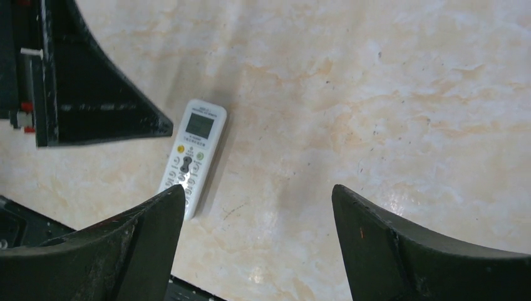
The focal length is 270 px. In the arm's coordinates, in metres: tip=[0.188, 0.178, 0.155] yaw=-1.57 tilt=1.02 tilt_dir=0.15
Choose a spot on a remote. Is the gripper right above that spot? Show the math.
Remote: at (201, 125)
Where the gripper would land: (293, 190)
Offset right in the image ≈ -0.097 m
Offset up in the image ≈ 0.070 m
Image right, in the arm's axes = (cos(yaw), sin(yaw)) = (cos(-1.57), sin(-1.57)) = (0.001, -1.000)
Image up, in the arm's axes = (-sin(yaw), cos(yaw)) = (1.000, 0.001)
Move = offset right × image right + offset up × image up = -0.097 × (0.001, -1.000) + 0.070 × (1.000, 0.001) = (0.070, 0.097) m
Target = tip + move = (0.188, 0.178) + (0.070, 0.097) = (0.258, 0.275) m
Distance to move = √(0.070² + 0.097²) = 0.120 m
Lined up (within 0.02 m)? 0.120 ≥ 0.02, so no
